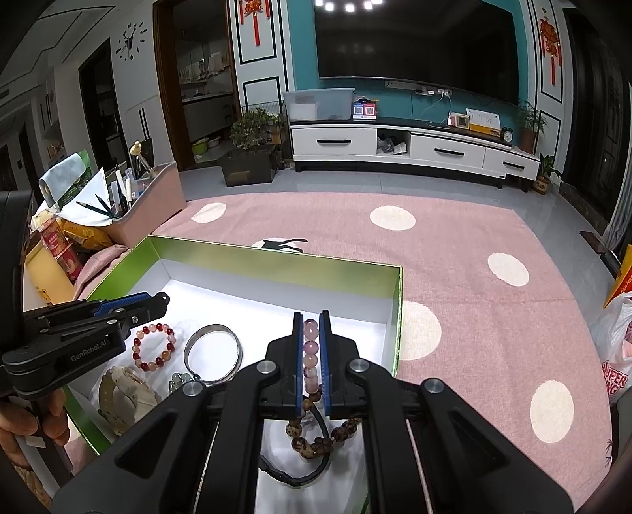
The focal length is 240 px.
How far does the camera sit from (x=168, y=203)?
415 millimetres

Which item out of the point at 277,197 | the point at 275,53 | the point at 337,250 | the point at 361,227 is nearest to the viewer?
the point at 337,250

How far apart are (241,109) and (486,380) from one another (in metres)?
2.23

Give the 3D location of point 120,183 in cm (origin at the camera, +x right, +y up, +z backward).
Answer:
(-36.3, 13.9, -33.6)

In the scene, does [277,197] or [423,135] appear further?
[423,135]

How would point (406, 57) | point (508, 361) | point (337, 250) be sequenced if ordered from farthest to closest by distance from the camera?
point (406, 57), point (337, 250), point (508, 361)

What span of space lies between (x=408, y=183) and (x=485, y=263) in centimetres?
140.7

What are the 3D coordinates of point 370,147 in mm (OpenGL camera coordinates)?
(395, 752, -1529)

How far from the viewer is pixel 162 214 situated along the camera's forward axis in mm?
407

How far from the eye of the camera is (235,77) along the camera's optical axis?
5.122 ft

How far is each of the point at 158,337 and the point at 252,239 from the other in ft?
0.62

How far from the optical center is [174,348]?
0.662 ft

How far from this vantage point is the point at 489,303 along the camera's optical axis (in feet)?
0.70

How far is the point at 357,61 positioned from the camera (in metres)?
1.34

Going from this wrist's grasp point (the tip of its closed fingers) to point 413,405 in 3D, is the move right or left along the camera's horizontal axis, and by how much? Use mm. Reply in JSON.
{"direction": "right", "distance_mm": 30}

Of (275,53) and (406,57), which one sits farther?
(275,53)

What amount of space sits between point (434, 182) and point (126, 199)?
173.4 centimetres

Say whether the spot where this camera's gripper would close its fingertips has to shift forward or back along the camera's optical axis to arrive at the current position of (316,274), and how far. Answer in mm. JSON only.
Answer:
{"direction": "forward", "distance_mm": 67}

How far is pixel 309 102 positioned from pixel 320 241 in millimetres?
1505

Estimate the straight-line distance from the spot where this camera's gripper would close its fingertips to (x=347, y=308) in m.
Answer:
0.09

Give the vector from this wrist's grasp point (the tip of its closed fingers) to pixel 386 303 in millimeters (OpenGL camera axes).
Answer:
(60, -2, -64)

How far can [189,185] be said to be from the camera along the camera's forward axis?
189.1 cm

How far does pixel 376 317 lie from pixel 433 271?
0.356 feet

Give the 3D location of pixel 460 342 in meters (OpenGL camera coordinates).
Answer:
(0.138, -0.080, -0.187)

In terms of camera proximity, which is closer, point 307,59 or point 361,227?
point 361,227

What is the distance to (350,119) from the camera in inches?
57.60

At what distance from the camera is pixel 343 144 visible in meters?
1.54
